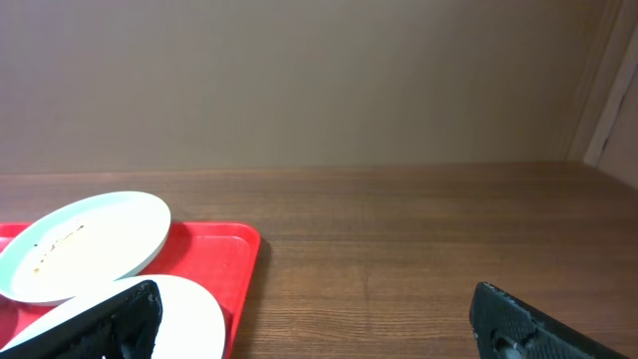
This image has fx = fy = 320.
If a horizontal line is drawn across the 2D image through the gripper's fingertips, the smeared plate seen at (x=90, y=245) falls above it.
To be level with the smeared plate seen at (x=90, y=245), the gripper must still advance 26.0 centimetres.
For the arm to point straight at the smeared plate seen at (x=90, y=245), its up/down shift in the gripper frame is 17.5 centimetres down.
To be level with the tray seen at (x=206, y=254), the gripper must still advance 24.7 centimetres.
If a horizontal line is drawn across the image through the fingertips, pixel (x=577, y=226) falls above it.
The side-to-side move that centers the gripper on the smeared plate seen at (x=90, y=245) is 28.8 centimetres to the left.
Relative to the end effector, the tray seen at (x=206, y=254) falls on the left.
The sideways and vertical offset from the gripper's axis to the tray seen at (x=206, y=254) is 13.5 centimetres to the left and 17.8 centimetres down.
